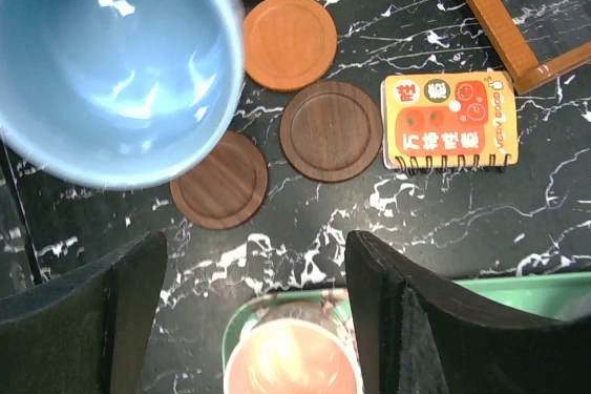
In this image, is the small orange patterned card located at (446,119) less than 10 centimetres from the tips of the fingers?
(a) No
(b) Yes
(a)
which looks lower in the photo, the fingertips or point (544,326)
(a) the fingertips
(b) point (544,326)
(b)
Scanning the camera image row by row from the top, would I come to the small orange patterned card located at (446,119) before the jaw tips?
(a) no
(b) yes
(b)
